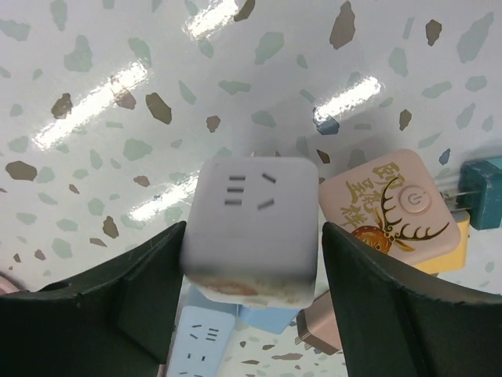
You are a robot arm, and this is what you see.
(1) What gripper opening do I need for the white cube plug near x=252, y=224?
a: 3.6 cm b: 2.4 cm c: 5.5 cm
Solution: c
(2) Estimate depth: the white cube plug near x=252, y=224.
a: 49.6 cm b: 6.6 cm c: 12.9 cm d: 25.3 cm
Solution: c
